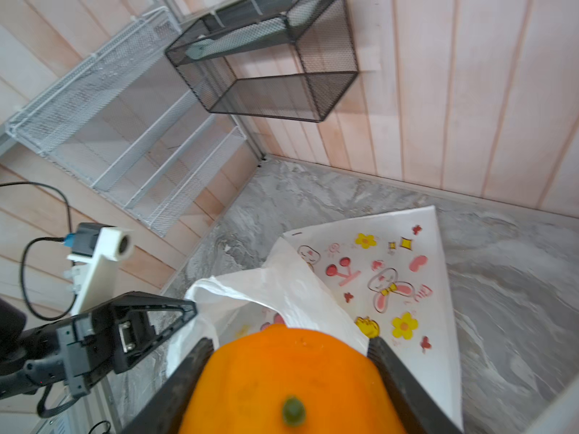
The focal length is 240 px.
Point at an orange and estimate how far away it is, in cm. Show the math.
Pixel: (286, 380)
Edges: (199, 379), (381, 379)
Apparent span = 381 - 199 = 182 px
Physical span ≈ 5.6 cm
Depth = focal length * physical span / apparent span = 240 * 5.6 / 182 = 7.4 cm
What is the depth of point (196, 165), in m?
0.63
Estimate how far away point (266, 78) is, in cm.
51.4
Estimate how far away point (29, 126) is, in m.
0.39
